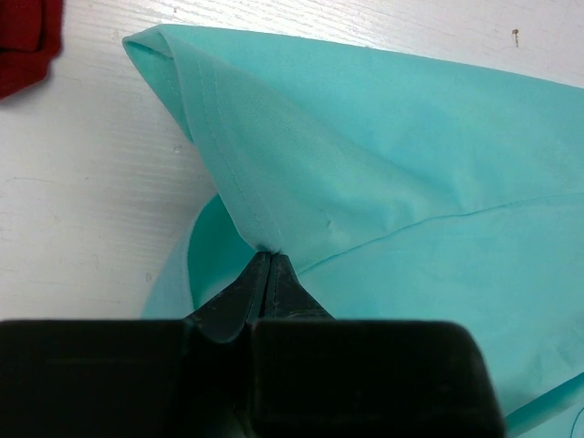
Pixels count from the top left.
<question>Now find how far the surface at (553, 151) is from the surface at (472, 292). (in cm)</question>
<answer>10.8 cm</answer>
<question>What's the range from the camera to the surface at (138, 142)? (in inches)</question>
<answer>7.6 in</answer>
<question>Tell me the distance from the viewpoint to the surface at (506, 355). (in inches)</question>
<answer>11.0 in</answer>
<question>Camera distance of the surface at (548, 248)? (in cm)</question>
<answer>25.5 cm</answer>
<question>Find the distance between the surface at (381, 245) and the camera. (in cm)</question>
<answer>23.4 cm</answer>
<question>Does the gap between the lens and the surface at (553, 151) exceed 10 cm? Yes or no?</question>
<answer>yes</answer>
